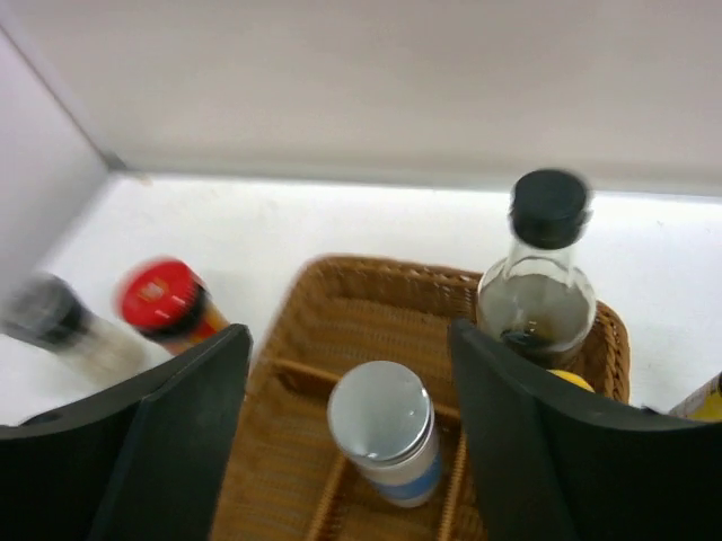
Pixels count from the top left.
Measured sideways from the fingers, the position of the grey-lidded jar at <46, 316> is 26.3 centimetres to the left.
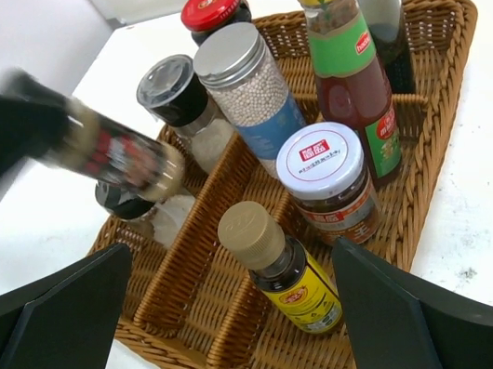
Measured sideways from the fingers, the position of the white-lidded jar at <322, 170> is 6.0 centimetres to the right.
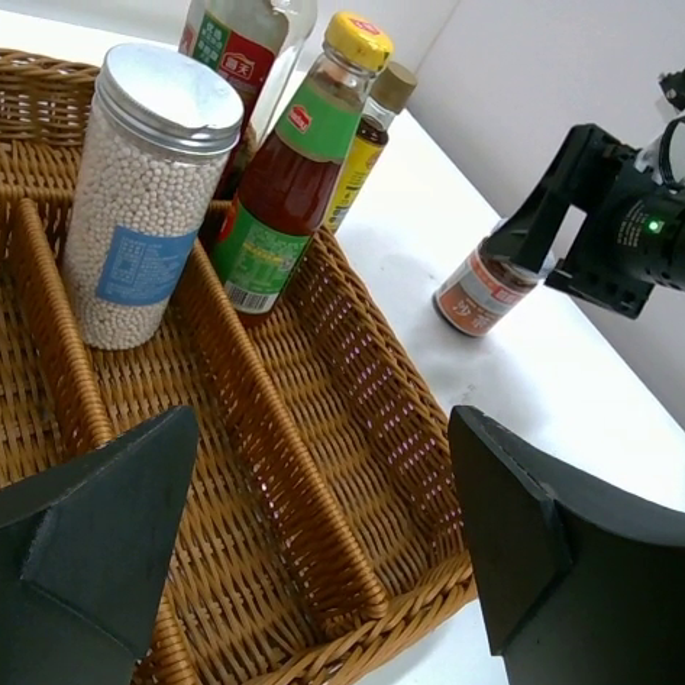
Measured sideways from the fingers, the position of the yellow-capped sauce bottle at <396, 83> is 4.6 centimetres to the right.
